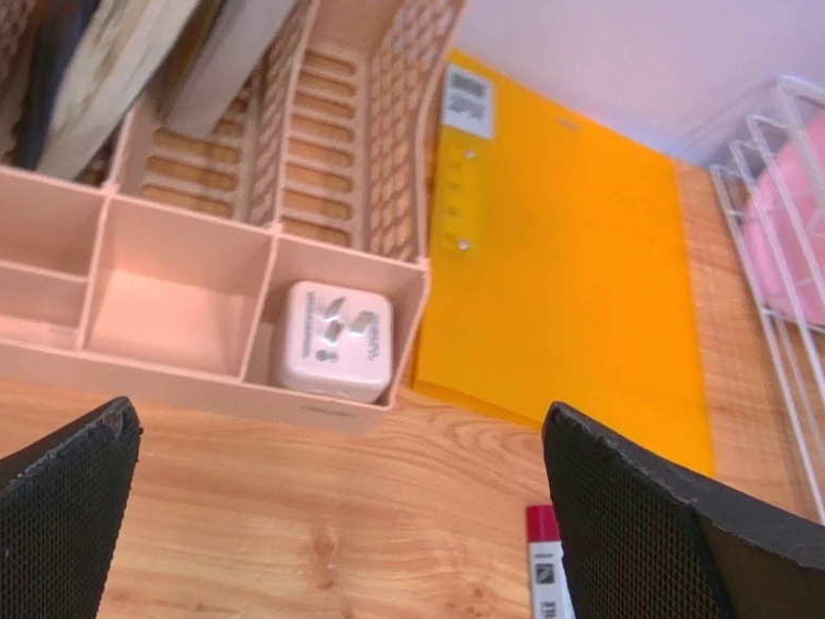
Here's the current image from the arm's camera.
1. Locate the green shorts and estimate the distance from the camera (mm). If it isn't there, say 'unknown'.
unknown
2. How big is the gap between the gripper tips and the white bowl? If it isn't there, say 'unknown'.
unknown
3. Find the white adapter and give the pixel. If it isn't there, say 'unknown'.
column 334, row 342
